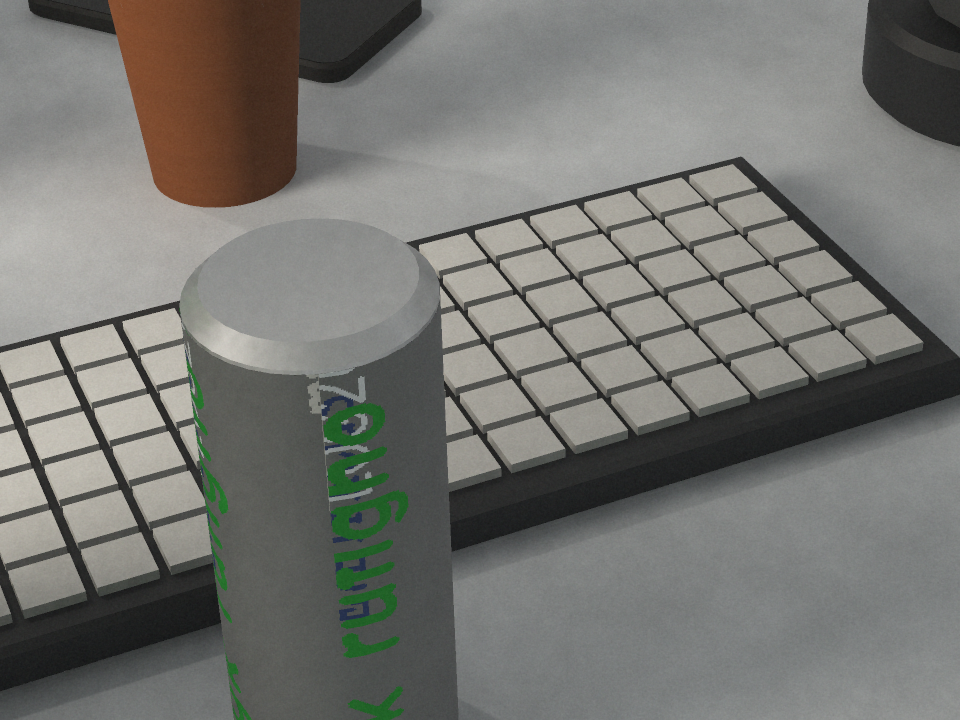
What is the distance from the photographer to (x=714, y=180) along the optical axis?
674 mm

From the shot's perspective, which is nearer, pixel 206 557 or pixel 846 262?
pixel 206 557

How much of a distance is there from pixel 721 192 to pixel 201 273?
28.0 cm

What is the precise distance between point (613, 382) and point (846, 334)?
0.07 m

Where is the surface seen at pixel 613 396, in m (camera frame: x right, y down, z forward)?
(0.037, 0.010, 0.582)

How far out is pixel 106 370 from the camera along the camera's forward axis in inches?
23.54

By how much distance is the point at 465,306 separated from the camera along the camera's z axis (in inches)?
24.50

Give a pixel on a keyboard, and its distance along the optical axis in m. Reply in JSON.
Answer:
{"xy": [539, 390], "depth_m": 0.585}

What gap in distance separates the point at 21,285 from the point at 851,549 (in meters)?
0.28

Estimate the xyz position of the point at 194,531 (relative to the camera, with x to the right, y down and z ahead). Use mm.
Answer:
(-74, 44, 540)

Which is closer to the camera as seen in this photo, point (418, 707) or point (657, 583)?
point (418, 707)

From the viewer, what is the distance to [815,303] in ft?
2.03

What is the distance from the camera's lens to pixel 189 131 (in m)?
0.68

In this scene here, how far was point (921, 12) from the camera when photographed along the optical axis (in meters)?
0.73

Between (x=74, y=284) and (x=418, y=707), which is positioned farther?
(x=74, y=284)

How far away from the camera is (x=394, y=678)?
45.8cm

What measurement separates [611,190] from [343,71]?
5.47 inches

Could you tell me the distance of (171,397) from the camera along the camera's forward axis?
587 mm
